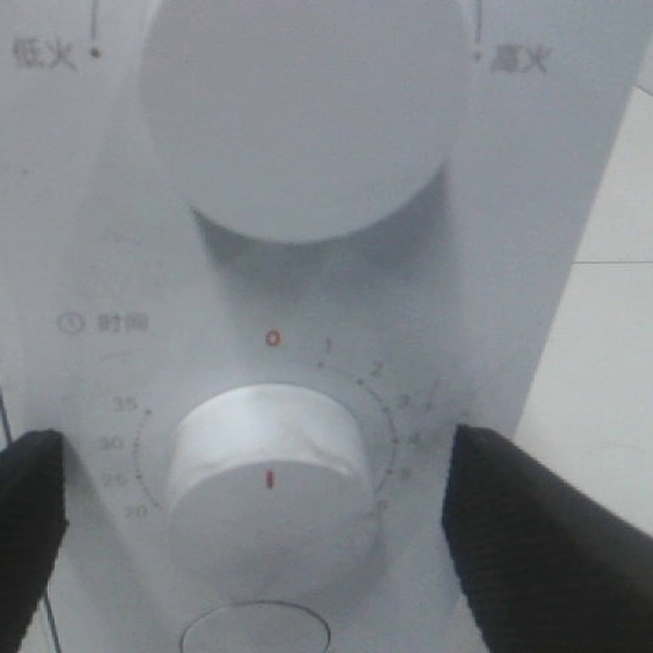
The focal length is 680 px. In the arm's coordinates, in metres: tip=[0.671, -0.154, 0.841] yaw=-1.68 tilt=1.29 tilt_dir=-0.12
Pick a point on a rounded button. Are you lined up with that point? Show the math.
Rounded button: at (255, 631)
Going straight down, the gripper lands at: (255, 477)
Gap right in the picture ≈ 0.004 m
Gap up in the picture ≈ 0.003 m
Picture right, in the arm's axes = (cos(yaw), sin(yaw)) = (cos(-1.68), sin(-1.68)) = (-0.109, -0.994)
Picture up, in the arm's axes = (-sin(yaw), cos(yaw)) = (0.994, -0.109)
Move = gap right · picture right + gap up · picture up = 0.004 · (-0.109, -0.994) + 0.003 · (0.994, -0.109) = (0.003, -0.004) m
New position = tip + move = (0.671, -0.154) + (0.003, -0.004) = (0.674, -0.158) m
Length of the move = √(0.003² + (-0.004)²) = 0.005 m
Lined up (within 0.02 m)? 0.005 < 0.02, so yes
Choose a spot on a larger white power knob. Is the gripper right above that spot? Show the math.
Larger white power knob: at (304, 110)
Going straight down, the gripper lands at: (255, 477)
Gap right in the picture ≈ 0.002 m
Gap up in the picture ≈ -0.005 m, ignoring height (the point only appears above the landing spot because of the viewpoint)
Picture right, in the arm's axes = (cos(yaw), sin(yaw)) = (cos(-1.68), sin(-1.68)) = (-0.109, -0.994)
Picture up, in the arm's axes = (-sin(yaw), cos(yaw)) = (0.994, -0.109)
Move = gap right · picture right + gap up · picture up = 0.002 · (-0.109, -0.994) + (-0.005) · (0.994, -0.109) = (-0.005, -0.001) m
New position = tip + move = (0.671, -0.154) + (-0.005, -0.001) = (0.666, -0.155) m
Length of the move = √((-0.005)² + (-0.001)²) = 0.005 m
Lined up (within 0.02 m)? 0.005 < 0.02, so yes
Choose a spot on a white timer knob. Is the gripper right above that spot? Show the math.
White timer knob: at (274, 471)
Going straight down, the gripper lands at: (255, 477)
Gap right in the picture ≈ 0.002 m
Gap up in the picture ≈ -0.008 m
Picture right, in the arm's axes = (cos(yaw), sin(yaw)) = (cos(-1.68), sin(-1.68)) = (-0.109, -0.994)
Picture up, in the arm's axes = (-sin(yaw), cos(yaw)) = (0.994, -0.109)
Move = gap right · picture right + gap up · picture up = 0.002 · (-0.109, -0.994) + (-0.008) · (0.994, -0.109) = (-0.008, -0.001) m
New position = tip + move = (0.671, -0.154) + (-0.008, -0.001) = (0.663, -0.155) m
Length of the move = √((-0.008)² + (-0.001)²) = 0.008 m
Lined up (within 0.02 m)? 0.008 < 0.02, so yes
